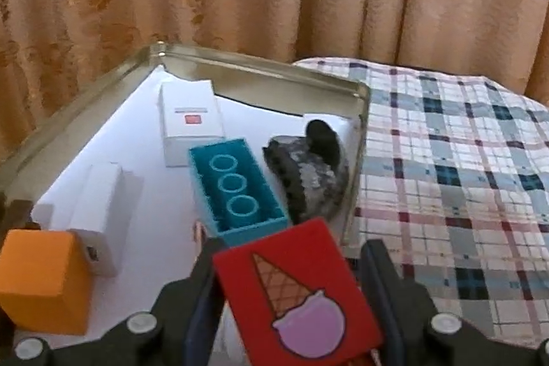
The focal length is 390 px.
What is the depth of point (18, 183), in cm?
19.5
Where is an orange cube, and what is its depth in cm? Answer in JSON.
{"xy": [41, 284], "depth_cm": 13.7}
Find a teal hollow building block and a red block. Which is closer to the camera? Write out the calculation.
Teal hollow building block: at (239, 209), depth ≈ 17.0 cm
Red block: at (306, 321), depth ≈ 8.4 cm
Depths: 8.4 < 17.0
Closer: red block
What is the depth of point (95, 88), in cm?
25.9
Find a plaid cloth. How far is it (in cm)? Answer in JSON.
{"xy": [458, 192], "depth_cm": 28.4}
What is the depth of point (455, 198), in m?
0.278
